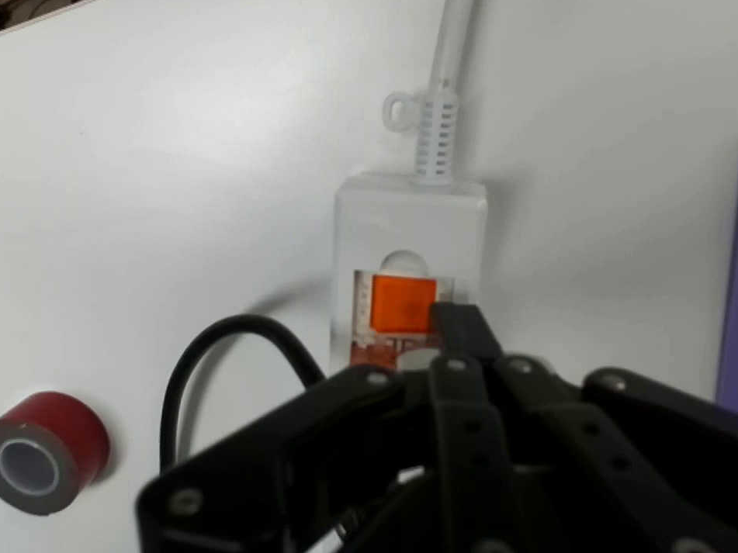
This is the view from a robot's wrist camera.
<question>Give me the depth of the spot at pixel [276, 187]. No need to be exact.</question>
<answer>22 centimeters</answer>
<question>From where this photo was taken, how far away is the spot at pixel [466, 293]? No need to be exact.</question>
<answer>18 centimeters</answer>
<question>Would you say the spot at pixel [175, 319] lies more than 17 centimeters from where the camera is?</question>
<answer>yes</answer>
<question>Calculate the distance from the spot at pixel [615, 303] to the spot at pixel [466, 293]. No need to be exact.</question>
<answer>7 centimeters</answer>
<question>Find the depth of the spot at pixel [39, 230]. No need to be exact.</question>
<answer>24 centimeters</answer>
